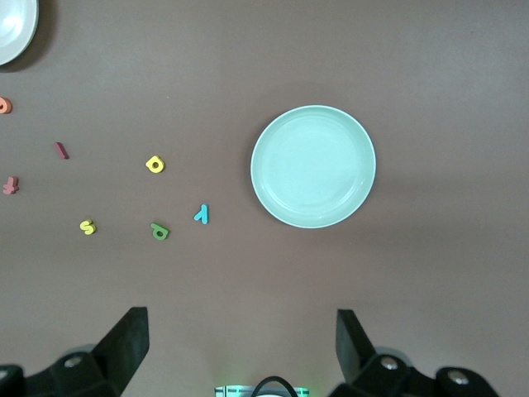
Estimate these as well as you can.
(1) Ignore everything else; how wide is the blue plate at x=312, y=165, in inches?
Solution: 7.8 in
